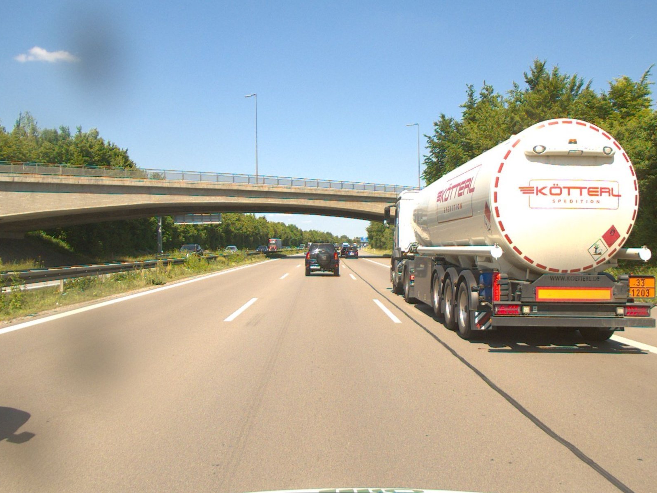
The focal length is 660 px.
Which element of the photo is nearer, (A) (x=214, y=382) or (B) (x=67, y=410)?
(B) (x=67, y=410)

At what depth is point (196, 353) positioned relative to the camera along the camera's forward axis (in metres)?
9.53

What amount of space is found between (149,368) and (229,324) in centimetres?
480

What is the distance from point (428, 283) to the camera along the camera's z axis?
49.9 feet

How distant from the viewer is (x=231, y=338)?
11137 millimetres

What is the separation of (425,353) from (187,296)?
11511 millimetres

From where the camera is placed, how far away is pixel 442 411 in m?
6.28

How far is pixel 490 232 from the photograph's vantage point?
34.3ft

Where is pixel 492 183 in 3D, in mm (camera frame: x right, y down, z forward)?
(2469, -897, 9942)

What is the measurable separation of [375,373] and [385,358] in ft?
3.59

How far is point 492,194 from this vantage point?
32.6 feet

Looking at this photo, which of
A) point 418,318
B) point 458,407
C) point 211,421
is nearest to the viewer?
point 211,421

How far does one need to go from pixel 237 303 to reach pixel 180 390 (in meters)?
10.5

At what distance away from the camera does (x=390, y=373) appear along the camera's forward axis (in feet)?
26.7

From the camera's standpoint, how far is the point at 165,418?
6.12m

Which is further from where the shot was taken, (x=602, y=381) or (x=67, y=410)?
(x=602, y=381)

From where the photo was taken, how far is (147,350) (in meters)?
9.78

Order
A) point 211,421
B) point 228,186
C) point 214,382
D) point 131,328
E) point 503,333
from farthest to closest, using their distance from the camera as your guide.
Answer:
point 228,186 > point 131,328 > point 503,333 > point 214,382 > point 211,421

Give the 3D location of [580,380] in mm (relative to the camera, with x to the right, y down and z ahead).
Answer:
(3007, 1521, 7880)

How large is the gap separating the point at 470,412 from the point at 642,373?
10.8 ft

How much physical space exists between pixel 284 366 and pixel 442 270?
5.83 metres

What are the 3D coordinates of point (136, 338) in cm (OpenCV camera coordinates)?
(-316, 145, 1097)

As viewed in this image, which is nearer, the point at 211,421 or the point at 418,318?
the point at 211,421
